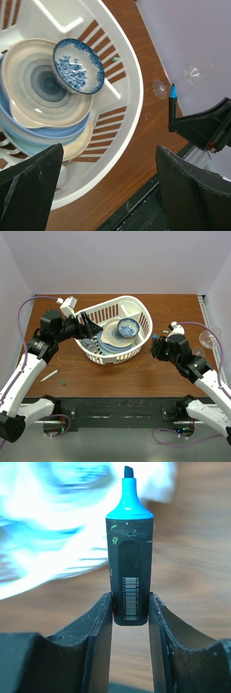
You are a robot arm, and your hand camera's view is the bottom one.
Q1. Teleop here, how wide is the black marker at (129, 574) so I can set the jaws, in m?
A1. About 0.026 m across.

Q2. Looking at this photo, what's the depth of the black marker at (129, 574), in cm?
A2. It's about 13.1 cm away.

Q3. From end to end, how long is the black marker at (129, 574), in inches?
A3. Around 3.8 in long.

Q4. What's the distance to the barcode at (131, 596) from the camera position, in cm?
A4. Close to 13.7 cm.

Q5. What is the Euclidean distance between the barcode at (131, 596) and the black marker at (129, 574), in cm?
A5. 1.5 cm or so.

